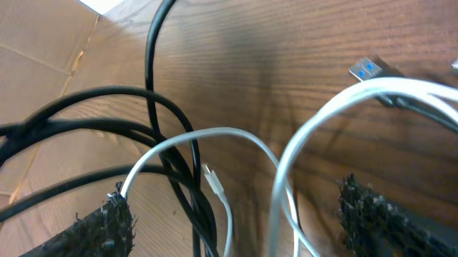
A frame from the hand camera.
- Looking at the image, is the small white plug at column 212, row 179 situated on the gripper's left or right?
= left
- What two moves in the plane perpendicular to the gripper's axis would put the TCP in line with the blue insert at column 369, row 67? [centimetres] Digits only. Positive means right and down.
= (8.4, -4.7)
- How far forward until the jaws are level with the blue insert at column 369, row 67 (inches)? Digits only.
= 2.6
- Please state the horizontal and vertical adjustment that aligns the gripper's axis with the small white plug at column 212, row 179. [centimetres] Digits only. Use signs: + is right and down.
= (-1.2, 4.5)
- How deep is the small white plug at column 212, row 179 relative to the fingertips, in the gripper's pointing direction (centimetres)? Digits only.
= 8.1
